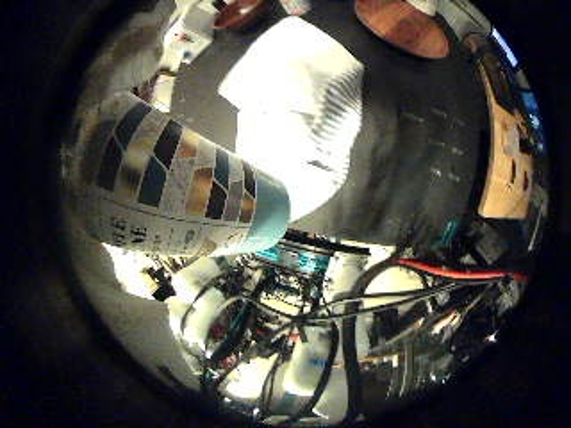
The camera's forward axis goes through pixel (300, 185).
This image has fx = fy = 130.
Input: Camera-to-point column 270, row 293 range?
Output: Roughly 26.2 in.
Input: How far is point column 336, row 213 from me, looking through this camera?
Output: I'd estimate 12.4 in.
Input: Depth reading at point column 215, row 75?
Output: It's 12.3 in away.
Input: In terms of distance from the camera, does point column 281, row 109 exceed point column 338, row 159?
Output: Yes.
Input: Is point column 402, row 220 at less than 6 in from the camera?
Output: No.
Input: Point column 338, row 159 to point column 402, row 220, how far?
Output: 9.1 in or so.
